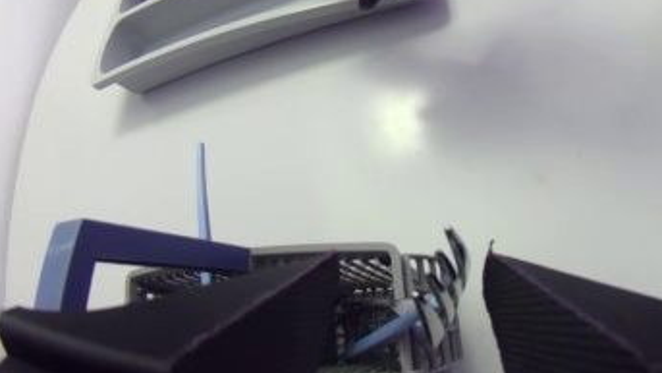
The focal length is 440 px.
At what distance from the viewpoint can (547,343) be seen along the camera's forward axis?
0.065 metres

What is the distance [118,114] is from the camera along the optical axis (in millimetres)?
457

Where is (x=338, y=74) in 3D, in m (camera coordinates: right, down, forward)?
(0.005, -0.091, 0.348)

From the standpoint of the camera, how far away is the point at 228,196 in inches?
13.92

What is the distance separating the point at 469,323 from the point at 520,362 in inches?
7.21

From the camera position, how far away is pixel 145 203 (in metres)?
0.393

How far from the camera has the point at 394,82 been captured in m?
0.325

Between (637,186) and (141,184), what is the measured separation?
0.419 meters

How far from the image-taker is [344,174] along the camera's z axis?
31.7 cm

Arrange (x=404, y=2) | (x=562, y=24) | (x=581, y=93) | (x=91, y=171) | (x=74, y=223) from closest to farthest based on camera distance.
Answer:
(x=74, y=223), (x=581, y=93), (x=562, y=24), (x=404, y=2), (x=91, y=171)

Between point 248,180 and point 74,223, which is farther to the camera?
point 248,180

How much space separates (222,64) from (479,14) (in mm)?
244

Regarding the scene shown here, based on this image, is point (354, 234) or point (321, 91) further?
point (321, 91)

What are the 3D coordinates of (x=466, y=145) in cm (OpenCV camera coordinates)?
(9.1, -2.7, 28.6)

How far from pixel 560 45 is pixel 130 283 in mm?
323

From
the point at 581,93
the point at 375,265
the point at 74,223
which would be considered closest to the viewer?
the point at 74,223

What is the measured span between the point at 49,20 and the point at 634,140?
34.90 inches

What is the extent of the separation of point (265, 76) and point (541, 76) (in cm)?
23.3

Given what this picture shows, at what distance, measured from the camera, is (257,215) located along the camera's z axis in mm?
336

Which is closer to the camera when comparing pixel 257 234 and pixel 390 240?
pixel 390 240

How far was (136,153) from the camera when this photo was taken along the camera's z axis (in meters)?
0.421

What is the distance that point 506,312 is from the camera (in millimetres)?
91

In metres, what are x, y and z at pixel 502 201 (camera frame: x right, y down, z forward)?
(0.109, 0.011, 0.265)
